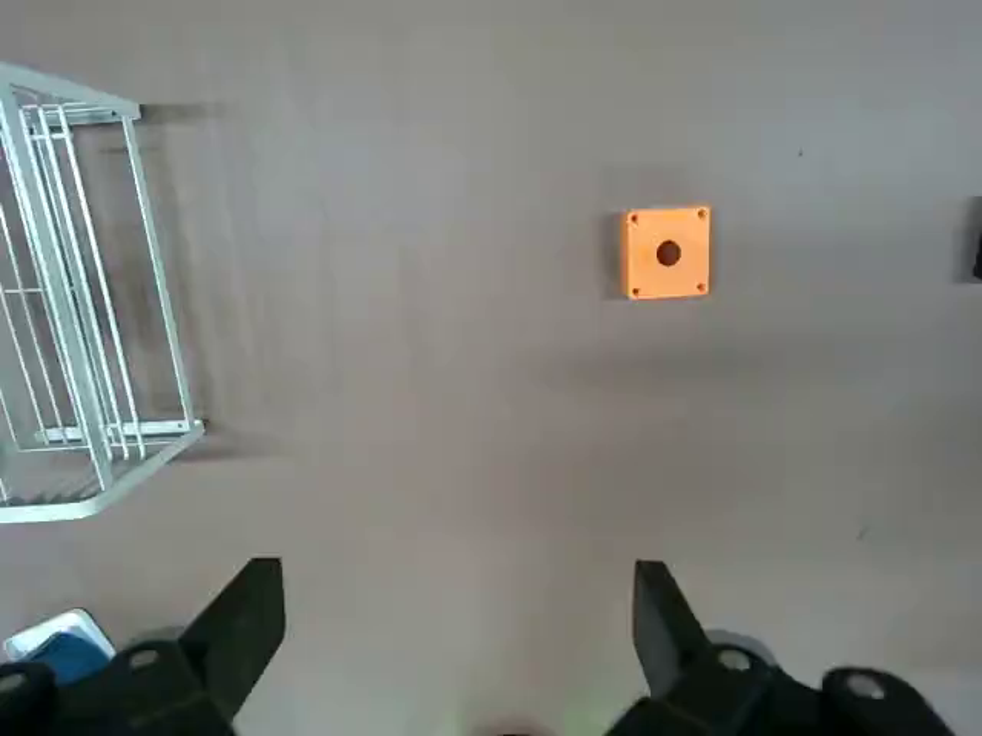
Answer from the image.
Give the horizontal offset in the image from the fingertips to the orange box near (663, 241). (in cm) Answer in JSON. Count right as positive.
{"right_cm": 15}
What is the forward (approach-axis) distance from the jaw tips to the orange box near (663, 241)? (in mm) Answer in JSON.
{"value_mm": 387}
